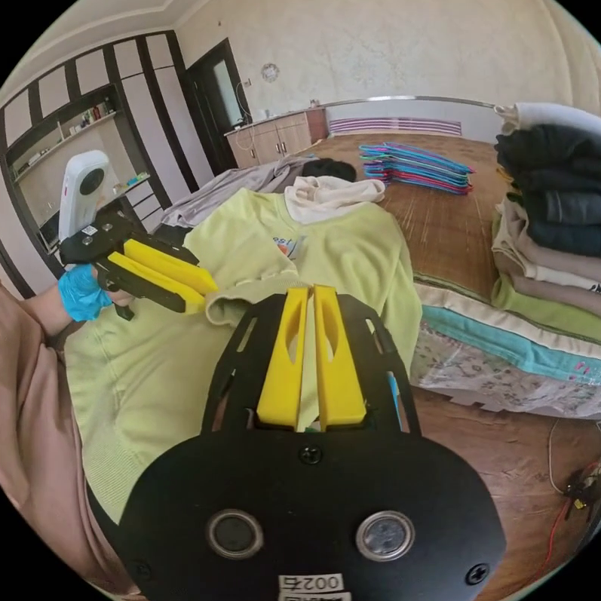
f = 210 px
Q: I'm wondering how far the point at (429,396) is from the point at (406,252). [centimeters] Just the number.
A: 68.5
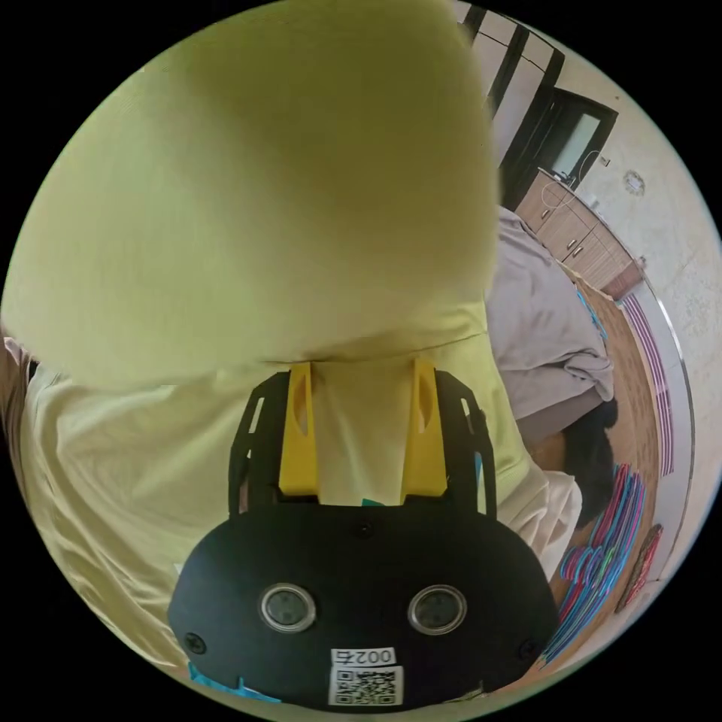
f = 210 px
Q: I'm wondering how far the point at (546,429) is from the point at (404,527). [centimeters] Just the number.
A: 33.6
